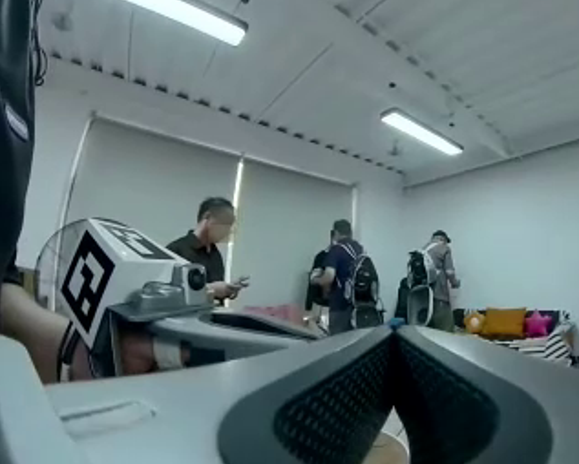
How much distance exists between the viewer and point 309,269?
3.708m

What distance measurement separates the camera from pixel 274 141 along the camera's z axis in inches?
132.47

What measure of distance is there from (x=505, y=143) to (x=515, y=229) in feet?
3.667

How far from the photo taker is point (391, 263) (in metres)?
4.121

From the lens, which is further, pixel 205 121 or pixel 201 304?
pixel 205 121

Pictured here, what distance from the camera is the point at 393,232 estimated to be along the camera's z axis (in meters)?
4.139

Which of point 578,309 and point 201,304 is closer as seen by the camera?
point 201,304

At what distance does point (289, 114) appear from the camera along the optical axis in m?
2.921

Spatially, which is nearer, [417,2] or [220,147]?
[417,2]

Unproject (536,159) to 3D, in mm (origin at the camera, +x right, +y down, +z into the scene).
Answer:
(2917, -837, 2338)

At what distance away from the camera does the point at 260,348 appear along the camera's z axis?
0.170m

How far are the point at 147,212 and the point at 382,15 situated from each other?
9.710 ft

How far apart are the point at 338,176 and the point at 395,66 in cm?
208.1

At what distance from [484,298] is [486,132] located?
2.153 metres

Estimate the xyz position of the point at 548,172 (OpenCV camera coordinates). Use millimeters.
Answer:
(2959, -639, 2190)

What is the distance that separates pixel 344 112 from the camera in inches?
106.55

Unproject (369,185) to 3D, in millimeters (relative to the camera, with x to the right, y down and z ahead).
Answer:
(1163, -689, 3961)

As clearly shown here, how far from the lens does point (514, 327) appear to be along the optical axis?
7.584 feet

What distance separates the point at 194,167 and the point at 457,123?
2.927 meters

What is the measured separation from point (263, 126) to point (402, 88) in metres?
1.741

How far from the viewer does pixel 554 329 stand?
6.354 ft

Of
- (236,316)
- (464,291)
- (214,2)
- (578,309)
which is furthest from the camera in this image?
(464,291)

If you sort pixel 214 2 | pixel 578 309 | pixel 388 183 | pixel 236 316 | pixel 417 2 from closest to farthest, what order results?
pixel 236 316 → pixel 417 2 → pixel 214 2 → pixel 578 309 → pixel 388 183
